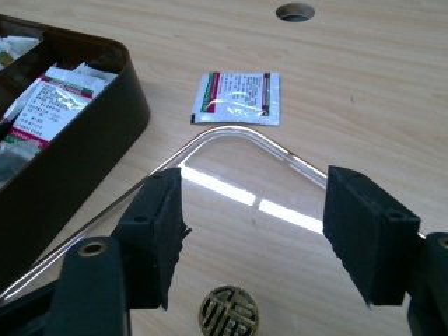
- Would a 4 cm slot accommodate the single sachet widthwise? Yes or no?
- no
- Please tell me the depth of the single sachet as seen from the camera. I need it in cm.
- ~29.8 cm
